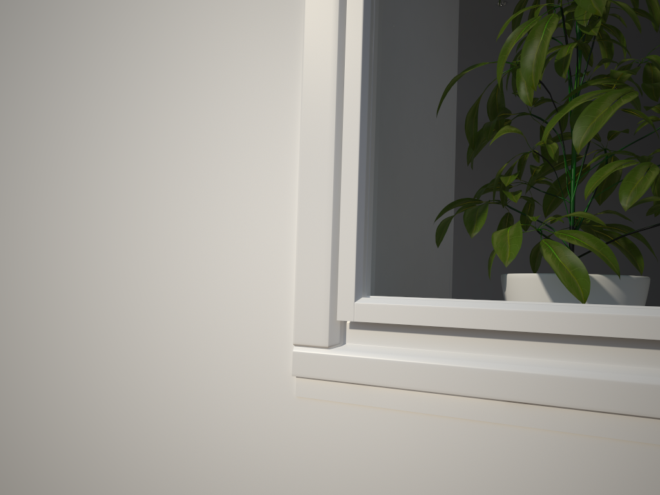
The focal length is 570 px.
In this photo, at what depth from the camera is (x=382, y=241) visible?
2.87 ft

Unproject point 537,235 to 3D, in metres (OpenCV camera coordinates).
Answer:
(1.91, -0.32, 5.26)

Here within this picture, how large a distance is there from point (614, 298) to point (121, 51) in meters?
0.65

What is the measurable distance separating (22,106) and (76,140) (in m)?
0.13

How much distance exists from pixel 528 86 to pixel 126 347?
0.54 meters

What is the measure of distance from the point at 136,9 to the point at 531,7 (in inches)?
18.5

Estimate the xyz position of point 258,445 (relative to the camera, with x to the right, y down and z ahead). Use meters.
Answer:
(-0.08, 0.19, 0.60)

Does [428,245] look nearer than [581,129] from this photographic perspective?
No

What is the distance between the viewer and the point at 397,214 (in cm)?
93

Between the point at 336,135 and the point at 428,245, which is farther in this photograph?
the point at 428,245

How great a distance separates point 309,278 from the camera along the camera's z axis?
58 cm

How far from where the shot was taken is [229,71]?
644 millimetres

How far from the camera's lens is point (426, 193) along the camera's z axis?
3.50 feet

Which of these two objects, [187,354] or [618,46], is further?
[618,46]

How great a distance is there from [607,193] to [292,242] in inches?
18.0

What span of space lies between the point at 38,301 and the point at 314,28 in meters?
0.51

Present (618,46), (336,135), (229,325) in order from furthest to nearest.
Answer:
(618,46)
(229,325)
(336,135)

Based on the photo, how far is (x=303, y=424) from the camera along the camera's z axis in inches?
22.9

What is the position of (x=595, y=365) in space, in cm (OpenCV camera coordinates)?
(22, 8, 47)

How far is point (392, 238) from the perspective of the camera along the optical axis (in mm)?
912

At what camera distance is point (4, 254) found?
2.67 ft

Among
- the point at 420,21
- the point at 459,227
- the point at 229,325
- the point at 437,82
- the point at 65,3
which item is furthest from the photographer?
the point at 459,227

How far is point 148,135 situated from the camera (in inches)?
27.4
